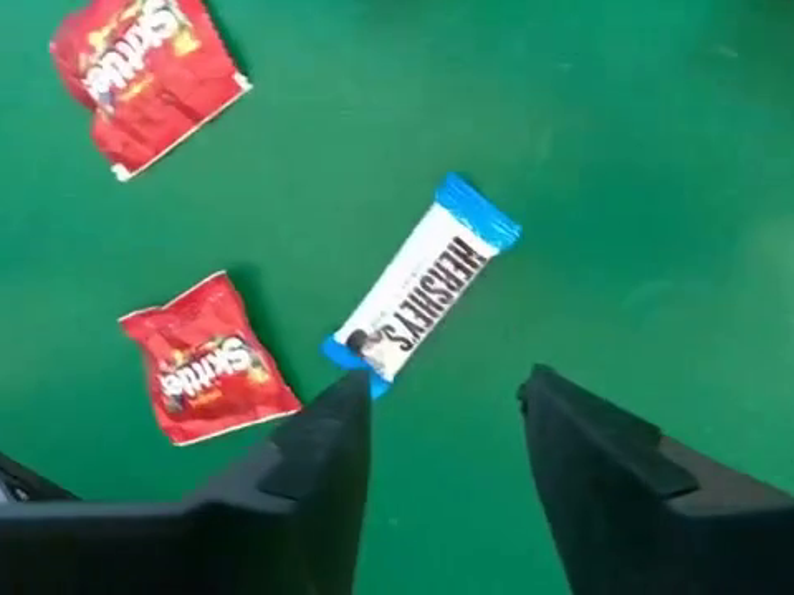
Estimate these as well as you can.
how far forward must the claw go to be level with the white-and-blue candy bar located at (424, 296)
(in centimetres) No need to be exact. 10cm.
